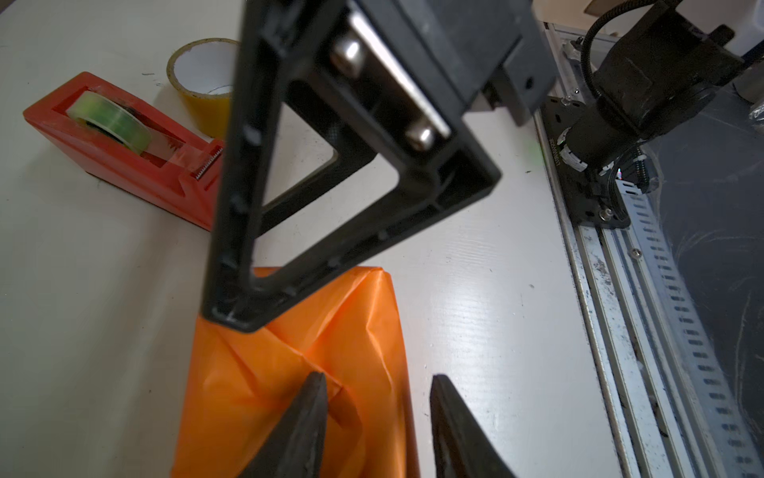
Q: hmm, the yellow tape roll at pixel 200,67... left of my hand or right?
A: Left
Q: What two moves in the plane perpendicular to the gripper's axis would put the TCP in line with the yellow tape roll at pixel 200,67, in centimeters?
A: Left by 19 centimeters, then up by 11 centimeters
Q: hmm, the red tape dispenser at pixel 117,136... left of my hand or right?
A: Left
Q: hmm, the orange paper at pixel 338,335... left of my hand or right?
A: Left
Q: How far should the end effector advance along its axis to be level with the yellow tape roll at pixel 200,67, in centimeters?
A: 28 centimeters
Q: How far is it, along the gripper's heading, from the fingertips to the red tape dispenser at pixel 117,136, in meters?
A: 0.16 meters
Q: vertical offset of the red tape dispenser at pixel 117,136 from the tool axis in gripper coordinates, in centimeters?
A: Up by 6 centimeters
